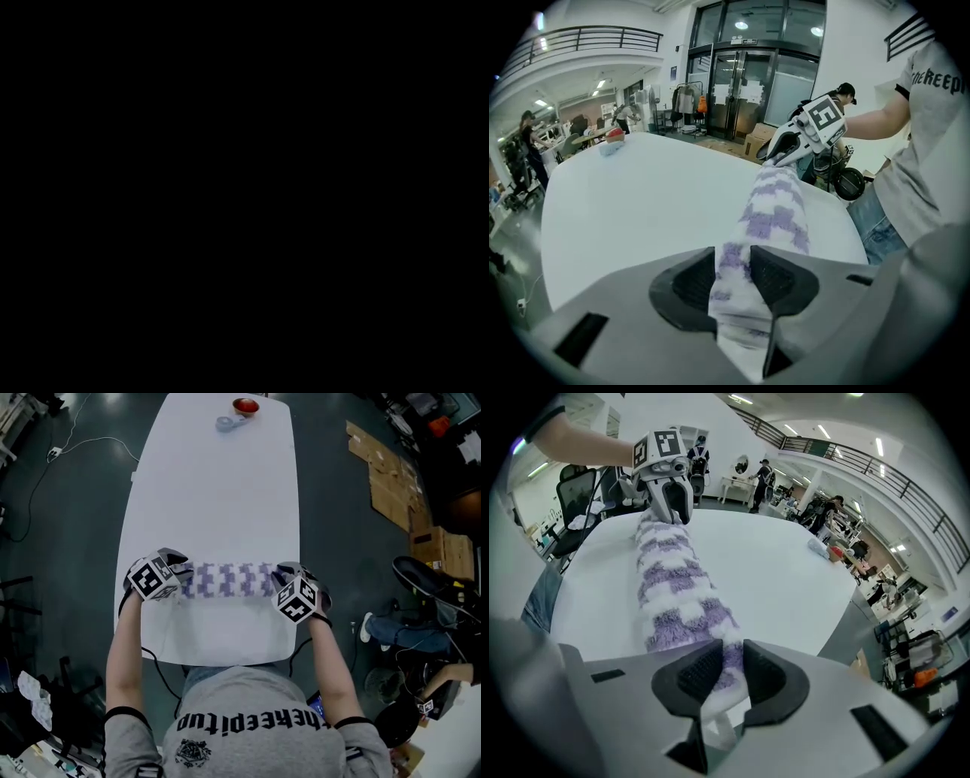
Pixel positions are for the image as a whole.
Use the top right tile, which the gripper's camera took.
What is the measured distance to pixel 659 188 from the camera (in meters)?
0.229

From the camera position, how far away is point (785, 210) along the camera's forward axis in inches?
5.51

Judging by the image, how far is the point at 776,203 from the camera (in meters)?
0.145

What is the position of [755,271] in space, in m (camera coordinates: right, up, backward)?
(0.020, -0.068, -0.085)

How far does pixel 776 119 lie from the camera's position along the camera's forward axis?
3.557m

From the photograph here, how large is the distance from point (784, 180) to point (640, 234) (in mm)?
269

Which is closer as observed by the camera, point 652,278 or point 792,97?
point 652,278

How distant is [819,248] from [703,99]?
5725 mm

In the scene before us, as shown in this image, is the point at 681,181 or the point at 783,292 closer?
the point at 783,292

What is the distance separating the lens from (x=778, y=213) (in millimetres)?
136

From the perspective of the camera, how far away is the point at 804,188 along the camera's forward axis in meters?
0.324

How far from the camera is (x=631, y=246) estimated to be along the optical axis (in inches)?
4.98

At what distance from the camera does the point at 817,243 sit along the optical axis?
17.6cm

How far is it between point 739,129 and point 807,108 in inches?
190.13

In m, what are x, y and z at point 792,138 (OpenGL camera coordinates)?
(0.152, 0.137, -0.253)

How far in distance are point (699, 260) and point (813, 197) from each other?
348 mm

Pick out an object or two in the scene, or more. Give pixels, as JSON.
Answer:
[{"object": "towel", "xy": [771, 218]}]
